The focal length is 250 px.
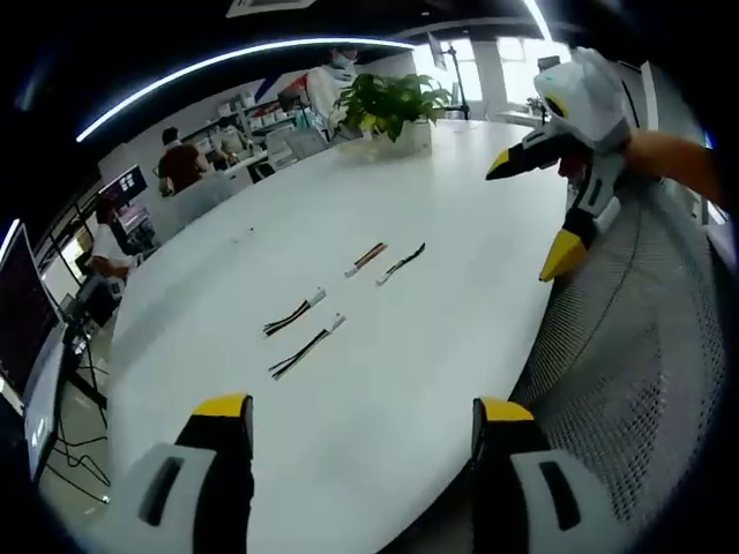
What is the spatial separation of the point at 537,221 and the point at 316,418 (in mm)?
420

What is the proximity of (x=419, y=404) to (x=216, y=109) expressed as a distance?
6.227 m

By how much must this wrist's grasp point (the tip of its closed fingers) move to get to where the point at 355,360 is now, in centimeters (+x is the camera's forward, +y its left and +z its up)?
(10.0, 0.9, -2.0)

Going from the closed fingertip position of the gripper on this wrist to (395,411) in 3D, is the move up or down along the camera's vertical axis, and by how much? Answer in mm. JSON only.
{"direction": "down", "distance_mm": 51}

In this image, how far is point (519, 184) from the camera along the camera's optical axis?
17.19 inches

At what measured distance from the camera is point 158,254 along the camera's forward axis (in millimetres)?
714

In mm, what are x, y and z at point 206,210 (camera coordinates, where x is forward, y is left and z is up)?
(909, 746, 352)

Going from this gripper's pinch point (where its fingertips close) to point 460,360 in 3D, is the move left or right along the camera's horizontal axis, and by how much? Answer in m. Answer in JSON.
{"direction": "right", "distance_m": 0.085}

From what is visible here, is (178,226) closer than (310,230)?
No

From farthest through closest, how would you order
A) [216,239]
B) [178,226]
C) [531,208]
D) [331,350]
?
1. [178,226]
2. [216,239]
3. [531,208]
4. [331,350]

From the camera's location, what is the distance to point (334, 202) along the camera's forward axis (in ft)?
1.740

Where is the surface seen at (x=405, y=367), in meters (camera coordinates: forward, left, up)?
(0.207, -0.034, -0.072)

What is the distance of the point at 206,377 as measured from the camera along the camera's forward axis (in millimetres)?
238

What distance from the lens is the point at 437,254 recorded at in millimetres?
314

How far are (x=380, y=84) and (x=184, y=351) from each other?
84.9 centimetres

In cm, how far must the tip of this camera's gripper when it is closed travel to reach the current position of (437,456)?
9.4

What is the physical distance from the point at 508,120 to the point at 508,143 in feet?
8.250

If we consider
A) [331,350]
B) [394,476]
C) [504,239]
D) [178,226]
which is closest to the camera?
[394,476]

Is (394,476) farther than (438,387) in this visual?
No

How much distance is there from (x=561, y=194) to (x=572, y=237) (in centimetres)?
39.8

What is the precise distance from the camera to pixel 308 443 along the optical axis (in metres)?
0.169

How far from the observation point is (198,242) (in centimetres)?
61.2

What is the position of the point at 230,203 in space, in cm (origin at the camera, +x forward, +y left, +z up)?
(86.4, 57.4, 34.8)

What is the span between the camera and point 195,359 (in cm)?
26.4

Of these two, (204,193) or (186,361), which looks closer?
(186,361)

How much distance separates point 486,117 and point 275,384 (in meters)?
5.130

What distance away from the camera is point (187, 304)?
0.373 metres
